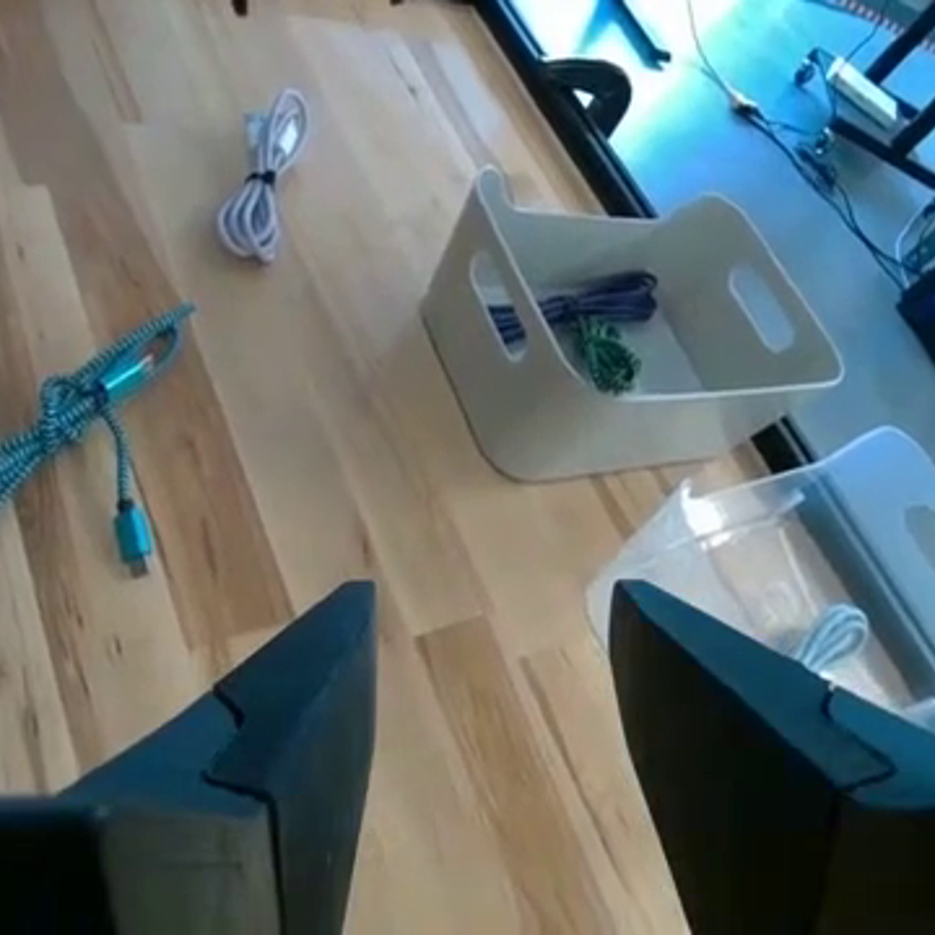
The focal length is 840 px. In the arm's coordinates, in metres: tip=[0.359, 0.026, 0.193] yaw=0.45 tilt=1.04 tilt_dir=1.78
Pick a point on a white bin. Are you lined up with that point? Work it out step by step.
White bin: at (736, 351)
Going straight down, the gripper lands at: (218, 886)
Gap right in the image ≈ 0.255 m
Gap up in the image ≈ 0.298 m
Image right, in the arm's axes = (cos(yaw), sin(yaw)) = (cos(0.45), sin(0.45)) = (0.900, 0.435)
Image up, in the arm's axes = (-sin(yaw), cos(yaw)) = (-0.435, 0.900)
Move = gap right × image right + gap up × image up = 0.255 × (0.900, 0.435) + 0.298 × (-0.435, 0.900) = (0.100, 0.379) m
Goal = tip + move = (0.359, 0.026) + (0.100, 0.379) = (0.459, 0.405) m
Distance to move = √(0.100² + 0.379²) = 0.392 m
Lined up (within 0.02 m)? 0.392 ≥ 0.02, so no
